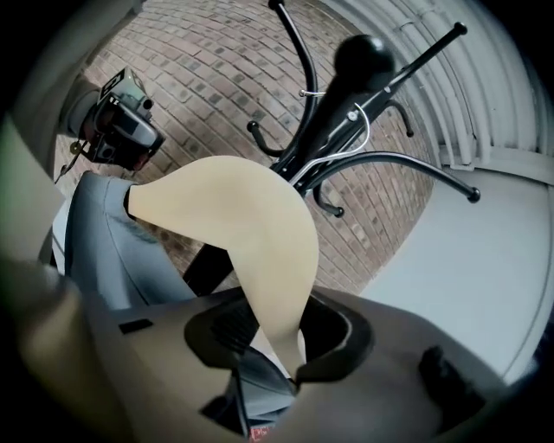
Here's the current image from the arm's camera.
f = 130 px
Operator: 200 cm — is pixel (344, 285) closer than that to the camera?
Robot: yes
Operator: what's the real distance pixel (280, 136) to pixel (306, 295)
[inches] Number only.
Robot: 20
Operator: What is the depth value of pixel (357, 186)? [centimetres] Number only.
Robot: 55
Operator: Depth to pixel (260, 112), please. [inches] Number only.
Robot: 16
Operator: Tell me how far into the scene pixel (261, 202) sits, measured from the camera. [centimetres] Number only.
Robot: 7
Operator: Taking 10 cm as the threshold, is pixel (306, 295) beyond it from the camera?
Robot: no
